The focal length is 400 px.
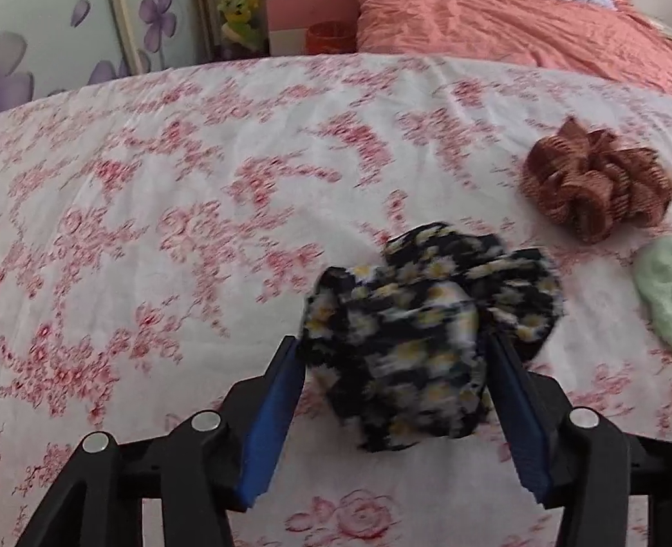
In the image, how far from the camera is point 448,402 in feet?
0.311

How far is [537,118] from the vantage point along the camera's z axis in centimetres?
23.3

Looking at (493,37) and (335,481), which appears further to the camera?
(493,37)

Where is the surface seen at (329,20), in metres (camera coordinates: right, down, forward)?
(-0.063, -1.111, 1.514)

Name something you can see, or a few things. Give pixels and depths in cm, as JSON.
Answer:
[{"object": "black daisy scrunchie", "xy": [430, 326], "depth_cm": 9.8}]

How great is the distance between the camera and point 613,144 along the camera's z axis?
0.178m

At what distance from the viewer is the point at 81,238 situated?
189 millimetres

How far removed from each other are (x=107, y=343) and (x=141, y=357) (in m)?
0.021

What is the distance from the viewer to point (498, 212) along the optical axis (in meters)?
0.181

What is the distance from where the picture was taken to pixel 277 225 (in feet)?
0.605

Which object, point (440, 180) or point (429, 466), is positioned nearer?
point (429, 466)

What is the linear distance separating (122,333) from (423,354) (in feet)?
0.421

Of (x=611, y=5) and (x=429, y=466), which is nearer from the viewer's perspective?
(x=429, y=466)

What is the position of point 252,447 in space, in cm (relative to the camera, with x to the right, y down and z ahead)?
(-1.9, 3.7, 7.7)

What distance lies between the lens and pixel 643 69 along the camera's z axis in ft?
2.970

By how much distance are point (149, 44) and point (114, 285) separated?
1.599m

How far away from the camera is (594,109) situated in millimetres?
242

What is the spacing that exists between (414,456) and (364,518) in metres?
0.027
